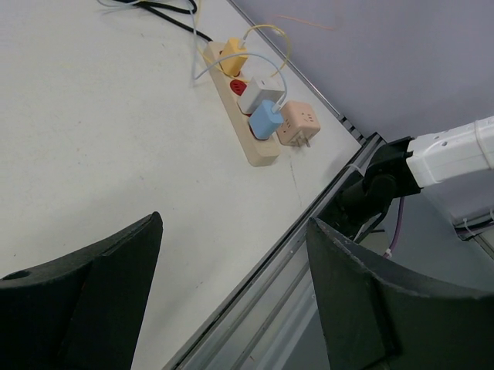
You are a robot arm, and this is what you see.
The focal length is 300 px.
The white charger near [261, 89] is located 33.8 cm from the end effector's fingertips.
For alignment with the beige socket block near [301, 125], the direction of travel is right.
The forward distance from the fingertips along the gripper's pointing direction to the beige socket block near [301, 125] is 32.2 cm.
